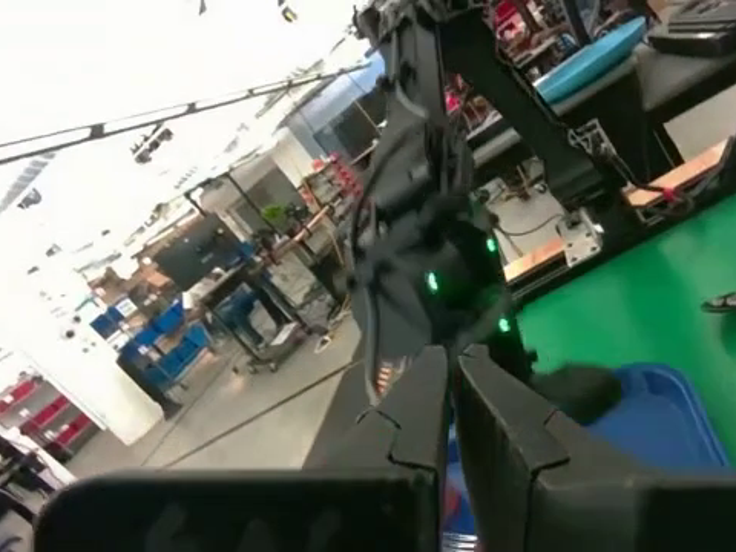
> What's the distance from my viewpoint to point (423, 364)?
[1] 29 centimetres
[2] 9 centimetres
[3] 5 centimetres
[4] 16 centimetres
[2]
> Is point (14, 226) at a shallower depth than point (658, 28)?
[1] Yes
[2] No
[2]
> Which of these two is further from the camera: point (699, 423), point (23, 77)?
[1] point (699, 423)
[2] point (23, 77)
[2]
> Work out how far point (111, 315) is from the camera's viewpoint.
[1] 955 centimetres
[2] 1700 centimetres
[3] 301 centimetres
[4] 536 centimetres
[4]
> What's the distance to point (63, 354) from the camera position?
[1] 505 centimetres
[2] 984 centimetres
[1]
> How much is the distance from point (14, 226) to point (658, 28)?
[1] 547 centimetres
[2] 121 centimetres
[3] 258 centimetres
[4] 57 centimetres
[1]
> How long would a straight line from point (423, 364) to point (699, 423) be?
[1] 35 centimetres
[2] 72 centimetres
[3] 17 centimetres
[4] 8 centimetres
[1]
